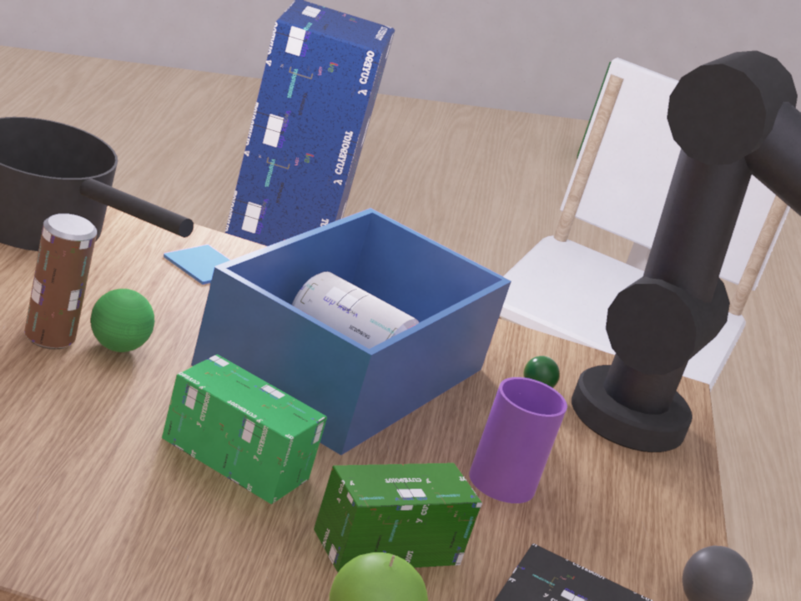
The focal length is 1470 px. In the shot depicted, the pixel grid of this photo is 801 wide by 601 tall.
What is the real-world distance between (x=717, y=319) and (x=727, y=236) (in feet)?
0.352

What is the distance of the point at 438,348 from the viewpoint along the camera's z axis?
1.583 metres

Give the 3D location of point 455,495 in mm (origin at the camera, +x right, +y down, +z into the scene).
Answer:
(51, 178, 1343)

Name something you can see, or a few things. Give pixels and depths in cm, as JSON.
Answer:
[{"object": "ball", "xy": [122, 320], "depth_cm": 150.8}]

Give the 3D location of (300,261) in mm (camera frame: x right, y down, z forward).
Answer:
(-112, -43, 1651)

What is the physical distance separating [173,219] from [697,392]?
0.693 m

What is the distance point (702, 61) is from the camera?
541.2 centimetres

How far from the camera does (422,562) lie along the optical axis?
1.354 m

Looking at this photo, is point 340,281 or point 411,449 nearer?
point 411,449

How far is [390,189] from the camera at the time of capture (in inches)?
167.54

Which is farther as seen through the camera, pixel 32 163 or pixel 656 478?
pixel 32 163

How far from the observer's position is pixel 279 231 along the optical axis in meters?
2.921

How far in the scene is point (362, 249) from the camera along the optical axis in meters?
1.769

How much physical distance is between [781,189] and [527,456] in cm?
39.3

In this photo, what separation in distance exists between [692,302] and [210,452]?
1.810 ft

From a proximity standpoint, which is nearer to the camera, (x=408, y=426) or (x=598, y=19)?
(x=408, y=426)

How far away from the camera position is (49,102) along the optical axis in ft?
13.603

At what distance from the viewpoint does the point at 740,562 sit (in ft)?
4.565
